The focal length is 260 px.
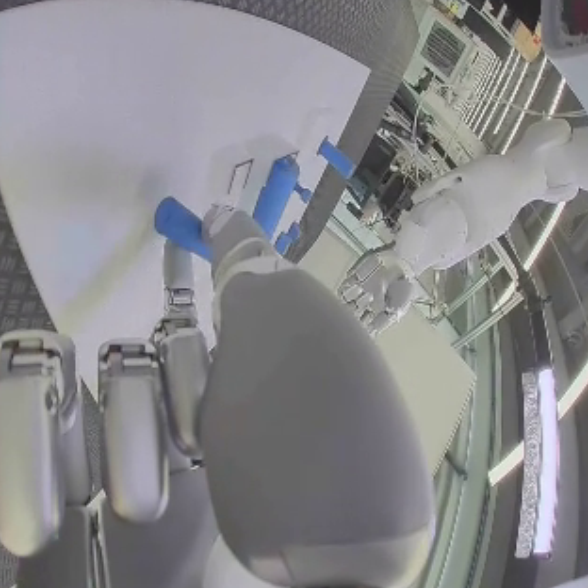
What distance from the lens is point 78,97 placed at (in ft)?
0.18

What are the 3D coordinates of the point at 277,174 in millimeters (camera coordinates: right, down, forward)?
(-9, -67, 173)

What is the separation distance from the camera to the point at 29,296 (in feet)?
0.23

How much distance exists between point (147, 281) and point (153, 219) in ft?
0.14

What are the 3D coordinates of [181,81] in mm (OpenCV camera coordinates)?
(-43, -74, 89)

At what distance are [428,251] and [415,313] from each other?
37.19 inches

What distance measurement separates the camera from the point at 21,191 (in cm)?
4.9

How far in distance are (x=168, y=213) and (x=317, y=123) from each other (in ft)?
0.61

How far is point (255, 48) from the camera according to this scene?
115 millimetres

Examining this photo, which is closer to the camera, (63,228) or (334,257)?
(63,228)

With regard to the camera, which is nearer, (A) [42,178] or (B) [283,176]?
(A) [42,178]

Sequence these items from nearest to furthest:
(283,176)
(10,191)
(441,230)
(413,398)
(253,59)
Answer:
(10,191), (253,59), (283,176), (441,230), (413,398)

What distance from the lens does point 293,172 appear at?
0.18 m

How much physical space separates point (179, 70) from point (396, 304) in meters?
0.40

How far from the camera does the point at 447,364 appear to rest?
1223mm

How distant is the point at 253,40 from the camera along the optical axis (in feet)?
0.36

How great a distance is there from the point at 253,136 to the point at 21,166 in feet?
0.45

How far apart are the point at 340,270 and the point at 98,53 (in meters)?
1.28

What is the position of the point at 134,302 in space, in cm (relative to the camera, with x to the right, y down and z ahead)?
(-10.4, 0.4, 14.5)

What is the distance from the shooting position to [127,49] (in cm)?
6.0

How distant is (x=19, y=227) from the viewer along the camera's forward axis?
0.177 feet

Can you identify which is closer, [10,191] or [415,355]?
[10,191]

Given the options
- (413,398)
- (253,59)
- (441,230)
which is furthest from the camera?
(413,398)
